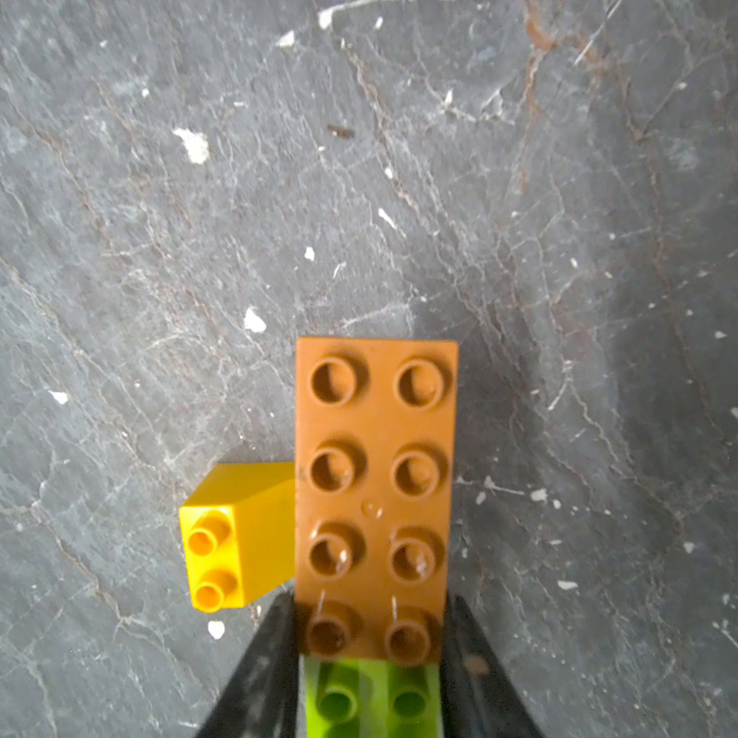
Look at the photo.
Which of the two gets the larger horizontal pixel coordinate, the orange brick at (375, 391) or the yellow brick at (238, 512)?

The orange brick.

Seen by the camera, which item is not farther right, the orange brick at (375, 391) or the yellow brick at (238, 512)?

The yellow brick.

